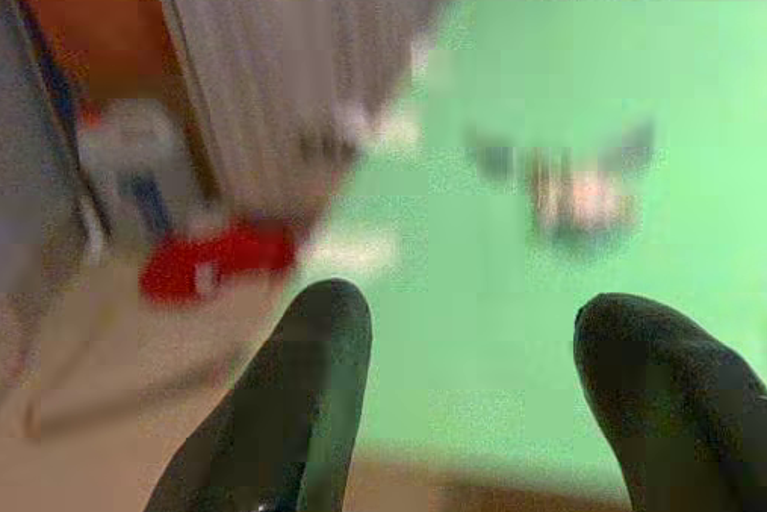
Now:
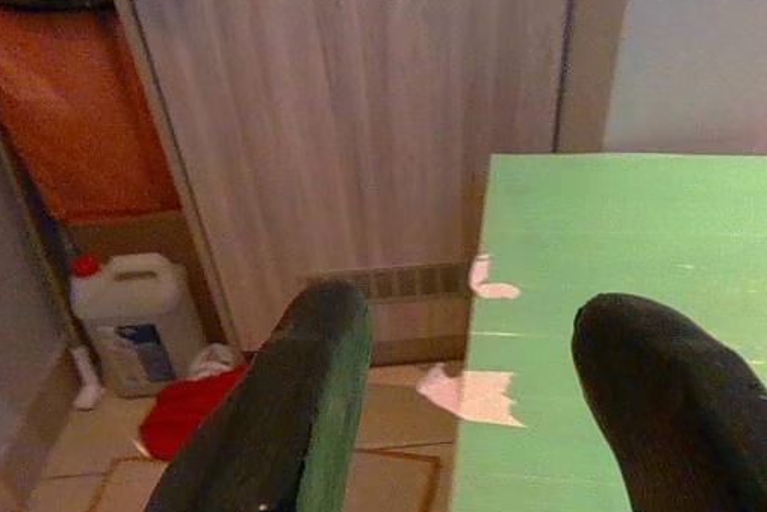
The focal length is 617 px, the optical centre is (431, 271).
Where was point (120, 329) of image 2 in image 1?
[123, 184]
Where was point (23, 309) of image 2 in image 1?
[33, 156]
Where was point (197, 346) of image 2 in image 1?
[194, 201]
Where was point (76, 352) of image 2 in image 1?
[81, 201]
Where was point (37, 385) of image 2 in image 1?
[45, 228]
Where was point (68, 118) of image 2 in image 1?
out of view
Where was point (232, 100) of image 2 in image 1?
out of view
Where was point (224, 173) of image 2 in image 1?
[213, 20]
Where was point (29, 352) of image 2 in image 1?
[38, 196]
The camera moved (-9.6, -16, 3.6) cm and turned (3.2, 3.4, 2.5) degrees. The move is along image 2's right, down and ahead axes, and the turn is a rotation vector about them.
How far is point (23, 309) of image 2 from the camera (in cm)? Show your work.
In image 1: (33, 156)
Lens distortion: small
Without the rotation = (33, 156) rotated by (-3.2, -3.4, -2.5) degrees = (-21, 206)
Shift in y = 206 − 309 = -103 px
Pixels from centre = 206 − 271 = -65 px
Depth = (focal length × move down − pixels from centre × move ahead) / shift = (617 × (-16) − (-65) × 3.6) / (-103) = (-9872 − (-234)) / (-103) = -9638 / (-103) = 93.6 cm
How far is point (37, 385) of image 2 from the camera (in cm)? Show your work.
In image 1: (45, 228)
Lens distortion: small
Without the rotation = (45, 228) rotated by (-3.2, -3.4, -2.5) degrees = (-8, 280)
Shift in y = 280 − 385 = -105 px
Pixels from centre = 280 − 271 = 9 px
Depth = (focal length × move down − pixels from centre × move ahead) / shift = (617 × (-16) − 9 × 3.6) / (-105) = (-9872 − 32.4) / (-105) = -9904.4 / (-105) = 94.3 cm
